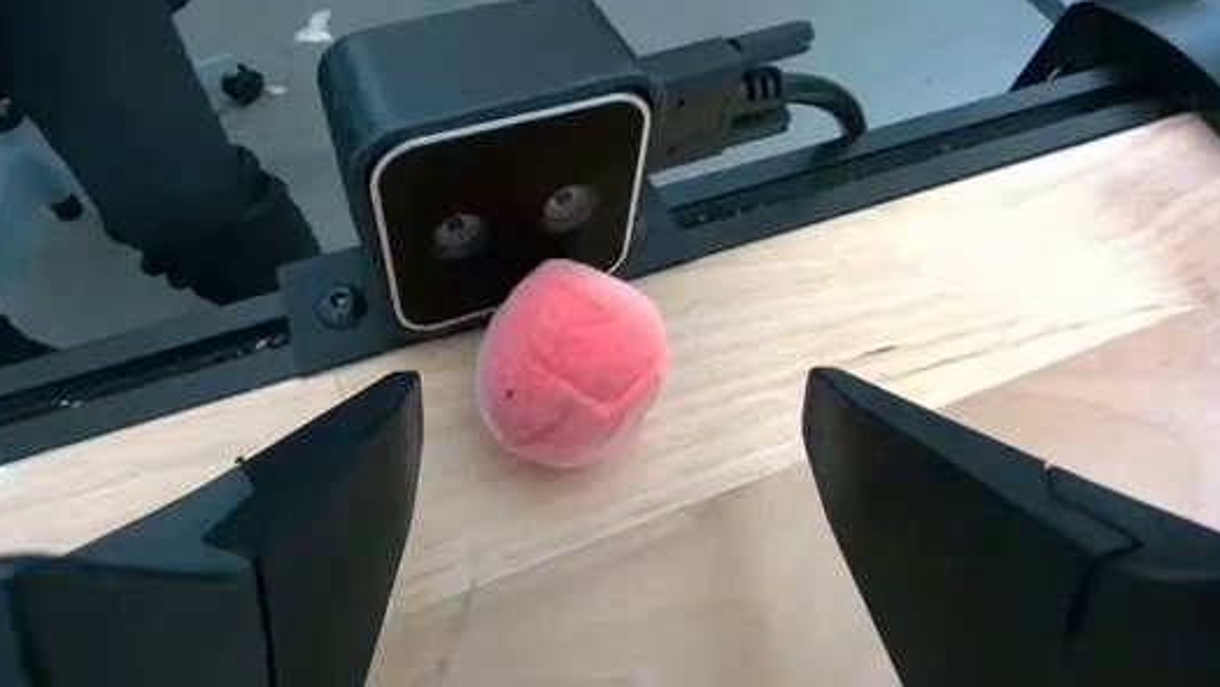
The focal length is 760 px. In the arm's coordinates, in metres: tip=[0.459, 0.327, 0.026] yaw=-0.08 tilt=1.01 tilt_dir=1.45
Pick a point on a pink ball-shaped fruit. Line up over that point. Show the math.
Pink ball-shaped fruit: pixel (576, 362)
Spot straight below the gripper: (604, 419)
Error right in the picture ≈ -0.005 m
Error up in the picture ≈ 0.007 m
Picture right, in the arm's axes = (cos(yaw), sin(yaw)) = (cos(-0.08), sin(-0.08)) = (0.997, -0.080)
Picture up, in the arm's axes = (-sin(yaw), cos(yaw)) = (0.080, 0.997)
Move = error right × picture right + error up × picture up = -0.005 × (0.997, -0.080) + 0.007 × (0.080, 0.997) = (-0.004, 0.007) m
Goal = tip + move = (0.459, 0.327) + (-0.004, 0.007) = (0.455, 0.334) m
Distance to move = √((-0.004)² + 0.007²) = 0.008 m
Lined up before the move (within 0.02 m)? 0.008 < 0.02, so yes
